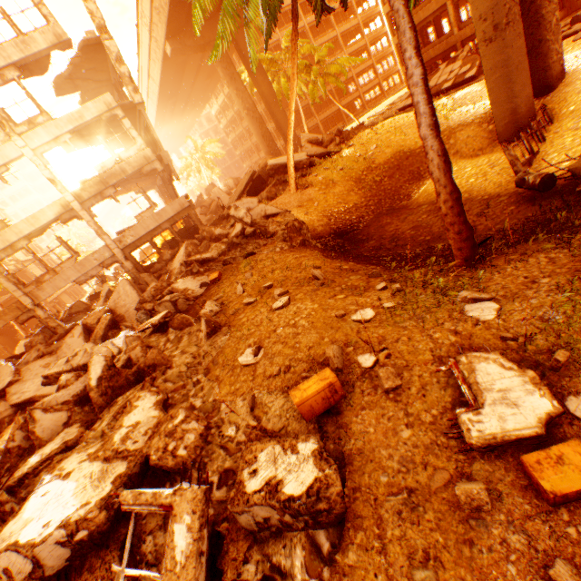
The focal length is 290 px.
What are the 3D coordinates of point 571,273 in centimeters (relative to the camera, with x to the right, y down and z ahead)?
(429, -26, 444)

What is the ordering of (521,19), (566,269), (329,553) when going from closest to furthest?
(329,553)
(566,269)
(521,19)

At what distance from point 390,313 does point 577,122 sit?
1408 centimetres

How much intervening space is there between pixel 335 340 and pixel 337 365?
69cm

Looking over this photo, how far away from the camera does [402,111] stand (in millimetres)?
27703

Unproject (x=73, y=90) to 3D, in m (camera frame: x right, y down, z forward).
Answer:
(-13.71, -12.62, 18.31)

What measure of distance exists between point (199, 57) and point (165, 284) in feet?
113

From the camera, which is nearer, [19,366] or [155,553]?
[155,553]

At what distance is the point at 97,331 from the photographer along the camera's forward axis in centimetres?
1400

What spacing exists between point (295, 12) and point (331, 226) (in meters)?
8.27

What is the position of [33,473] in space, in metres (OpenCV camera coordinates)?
(-4.58, 3.26, 5.17)

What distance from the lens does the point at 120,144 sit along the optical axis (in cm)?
2195

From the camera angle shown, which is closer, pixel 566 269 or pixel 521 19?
pixel 566 269

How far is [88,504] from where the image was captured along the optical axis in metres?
4.22

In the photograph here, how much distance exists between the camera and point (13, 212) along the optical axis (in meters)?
62.5

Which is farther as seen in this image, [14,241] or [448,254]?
[14,241]

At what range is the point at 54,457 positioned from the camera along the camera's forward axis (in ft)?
18.1

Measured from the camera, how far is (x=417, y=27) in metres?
26.0

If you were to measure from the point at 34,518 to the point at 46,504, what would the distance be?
0.69 ft

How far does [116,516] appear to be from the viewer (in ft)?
14.0

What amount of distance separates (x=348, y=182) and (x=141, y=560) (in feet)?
57.3

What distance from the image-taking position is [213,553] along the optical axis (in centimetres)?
364

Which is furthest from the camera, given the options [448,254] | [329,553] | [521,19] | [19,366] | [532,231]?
[19,366]
